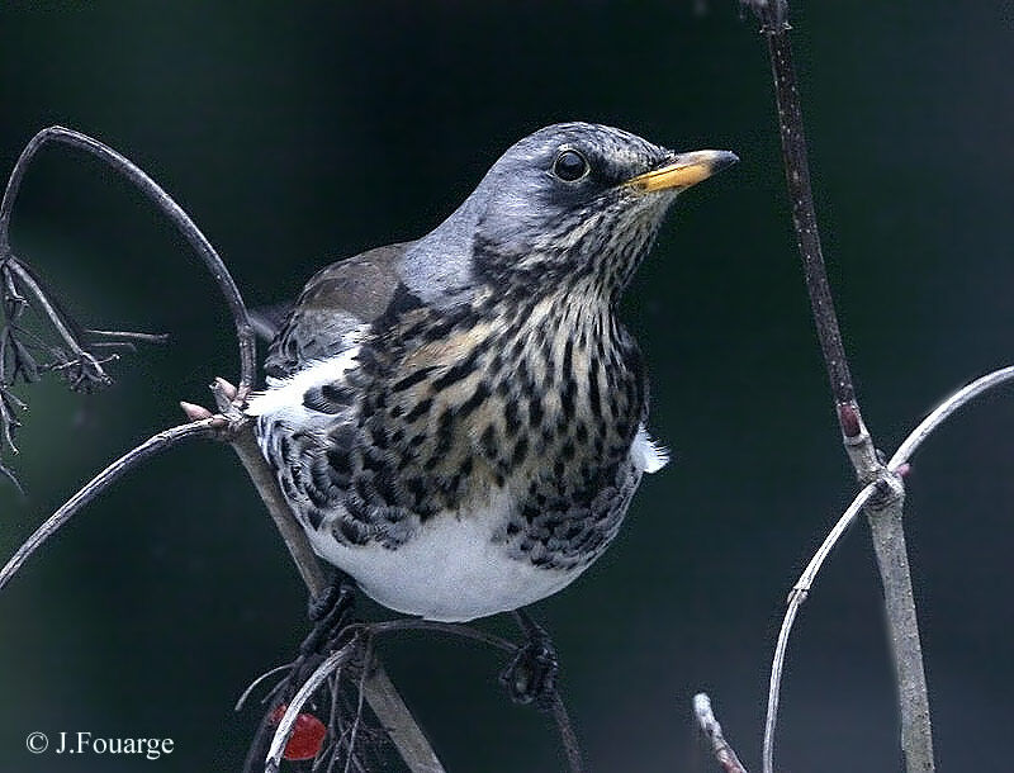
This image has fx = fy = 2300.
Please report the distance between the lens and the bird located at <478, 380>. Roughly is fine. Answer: 54 centimeters
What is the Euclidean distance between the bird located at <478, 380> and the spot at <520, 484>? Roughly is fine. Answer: 3 centimeters
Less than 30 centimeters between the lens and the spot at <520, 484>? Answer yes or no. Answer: No
